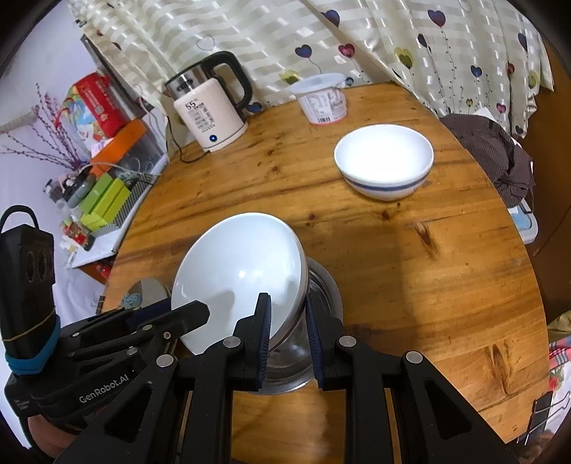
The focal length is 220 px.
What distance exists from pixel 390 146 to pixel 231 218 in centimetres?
20.6

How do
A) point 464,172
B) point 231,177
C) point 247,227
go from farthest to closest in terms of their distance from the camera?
point 231,177
point 464,172
point 247,227

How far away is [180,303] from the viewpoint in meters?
0.16

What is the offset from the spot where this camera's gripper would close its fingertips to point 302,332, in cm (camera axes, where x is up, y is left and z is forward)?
(-4.7, -1.5, 6.2)

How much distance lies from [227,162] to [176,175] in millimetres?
204

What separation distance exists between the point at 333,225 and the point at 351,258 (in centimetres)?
5.0

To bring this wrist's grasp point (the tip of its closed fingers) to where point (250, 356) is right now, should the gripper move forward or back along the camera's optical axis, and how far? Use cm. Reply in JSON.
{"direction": "back", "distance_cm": 5.6}

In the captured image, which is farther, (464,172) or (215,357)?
(464,172)

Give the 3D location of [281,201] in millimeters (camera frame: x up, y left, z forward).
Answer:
(58, 6, 308)

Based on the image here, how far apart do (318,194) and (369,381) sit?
0.26 metres

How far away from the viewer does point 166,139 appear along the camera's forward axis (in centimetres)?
60.2

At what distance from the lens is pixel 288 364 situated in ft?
0.59

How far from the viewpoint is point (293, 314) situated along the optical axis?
0.12 metres

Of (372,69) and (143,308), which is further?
(372,69)

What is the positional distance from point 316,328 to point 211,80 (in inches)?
21.93

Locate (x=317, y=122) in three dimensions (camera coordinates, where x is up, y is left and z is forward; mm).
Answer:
(243, -66, 396)

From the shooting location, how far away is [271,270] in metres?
0.17

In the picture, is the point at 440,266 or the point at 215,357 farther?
the point at 440,266

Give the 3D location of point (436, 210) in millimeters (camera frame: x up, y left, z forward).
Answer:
(37, -173, 206)

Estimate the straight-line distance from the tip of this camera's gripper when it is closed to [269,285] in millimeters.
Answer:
38

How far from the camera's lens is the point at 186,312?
0.14 meters

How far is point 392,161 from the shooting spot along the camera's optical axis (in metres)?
0.23

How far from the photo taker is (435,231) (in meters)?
0.20

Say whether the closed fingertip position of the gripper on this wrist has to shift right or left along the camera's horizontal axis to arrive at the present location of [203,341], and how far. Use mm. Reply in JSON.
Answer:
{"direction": "left", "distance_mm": 61}

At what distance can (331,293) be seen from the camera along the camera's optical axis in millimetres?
172

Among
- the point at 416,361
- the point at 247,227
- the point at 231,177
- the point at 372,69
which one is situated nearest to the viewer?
the point at 416,361

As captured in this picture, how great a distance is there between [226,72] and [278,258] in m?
0.54
